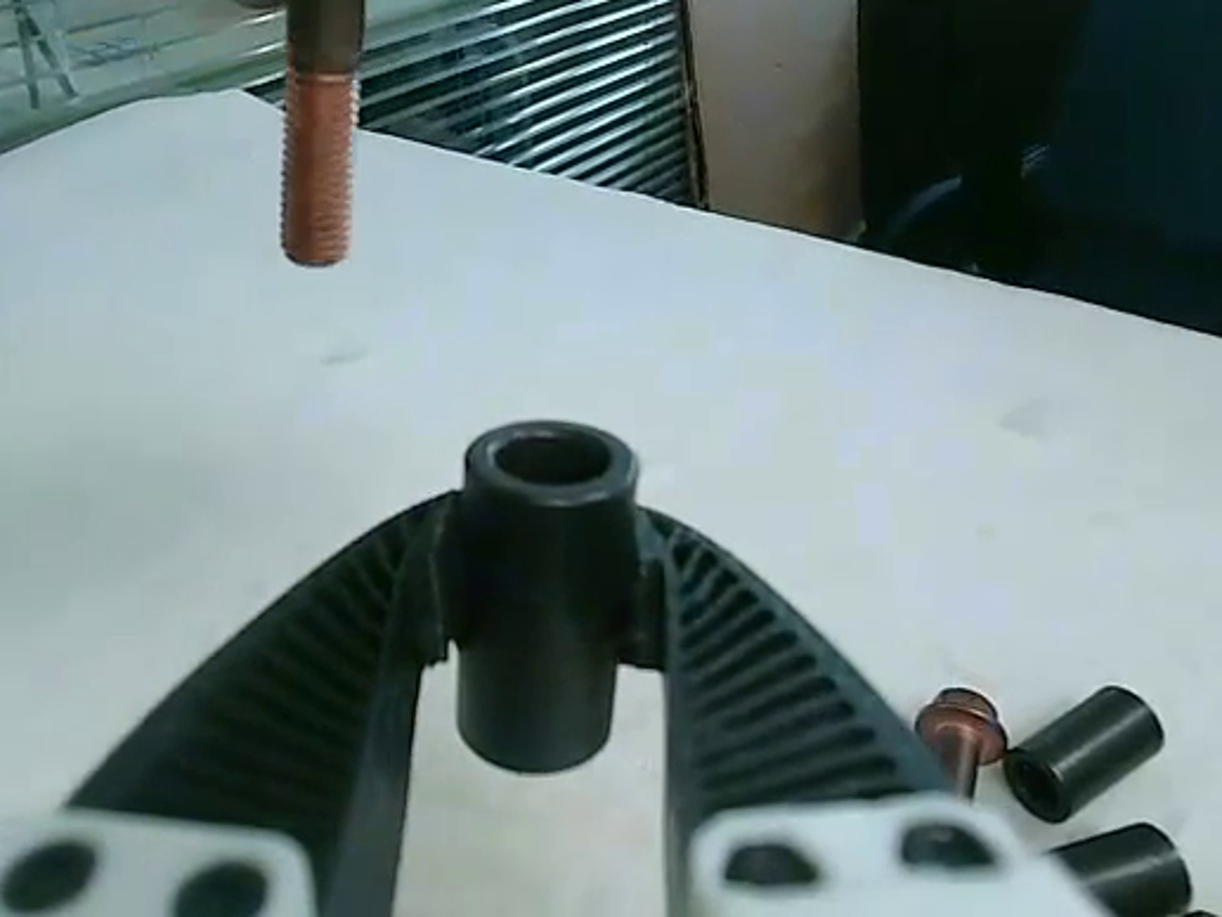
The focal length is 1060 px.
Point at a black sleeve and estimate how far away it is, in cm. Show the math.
Position in the image: (542, 594)
Opposite edges: (510, 768), (561, 424)
Size in the image = sqrt((561 - 510)^2 + (768 - 424)^2) = 348 px
True size: about 4.2 cm
Distance from the camera = focal length * true size / size in the image = 1060 * 4.2 / 348 = 12.8 cm
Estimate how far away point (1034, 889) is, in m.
0.074
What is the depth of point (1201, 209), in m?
0.583
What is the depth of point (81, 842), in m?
0.074
